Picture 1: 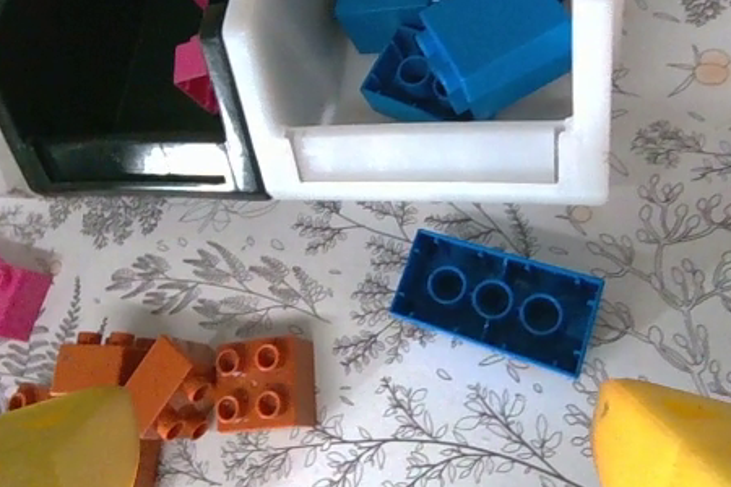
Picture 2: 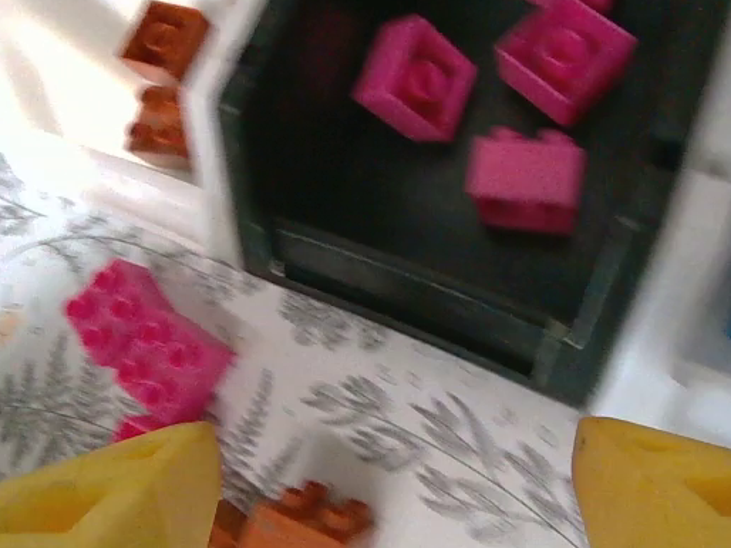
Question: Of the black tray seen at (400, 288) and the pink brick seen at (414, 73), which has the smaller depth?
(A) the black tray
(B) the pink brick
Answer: (A)

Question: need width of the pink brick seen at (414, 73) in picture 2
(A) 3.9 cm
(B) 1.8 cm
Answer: (A)

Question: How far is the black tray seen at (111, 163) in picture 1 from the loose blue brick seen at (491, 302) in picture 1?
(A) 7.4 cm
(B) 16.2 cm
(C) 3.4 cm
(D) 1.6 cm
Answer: (B)

